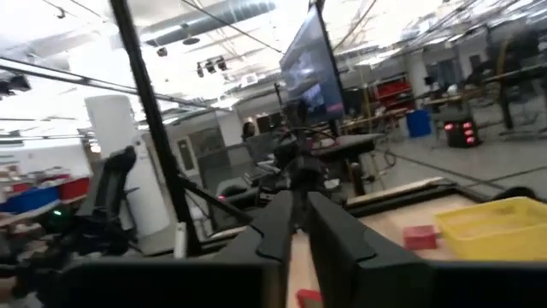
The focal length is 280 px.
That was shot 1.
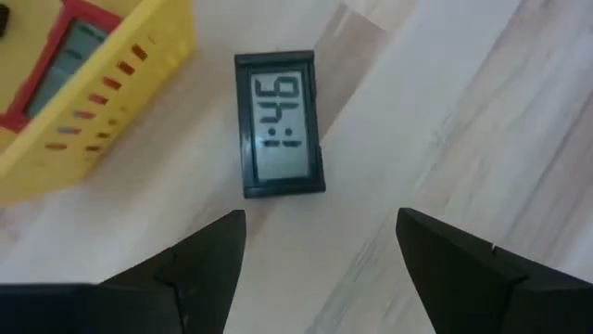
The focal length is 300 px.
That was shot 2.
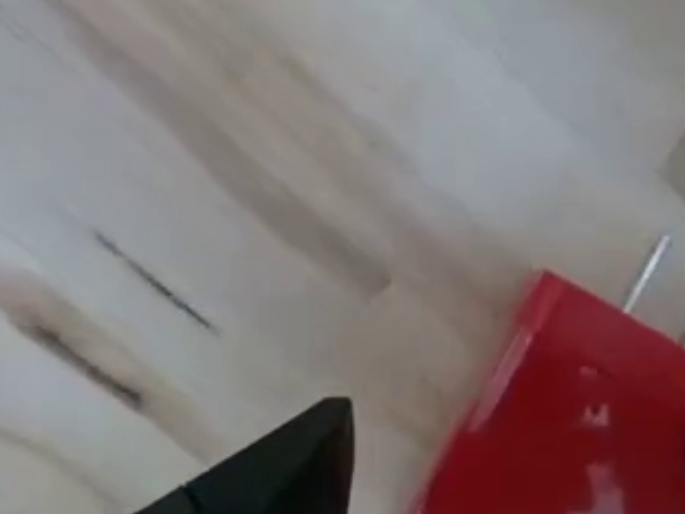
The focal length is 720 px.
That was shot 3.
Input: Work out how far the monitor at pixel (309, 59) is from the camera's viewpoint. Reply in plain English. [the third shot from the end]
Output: The monitor at pixel (309, 59) has a depth from the camera of 1.21 m.
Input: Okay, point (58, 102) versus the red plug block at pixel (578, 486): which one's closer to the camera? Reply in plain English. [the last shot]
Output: Between point (58, 102) and the red plug block at pixel (578, 486), the one that comes first in depth is the red plug block at pixel (578, 486).
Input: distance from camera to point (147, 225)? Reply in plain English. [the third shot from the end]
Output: Relative to the camera, point (147, 225) sits at a depth of 4.24 m.
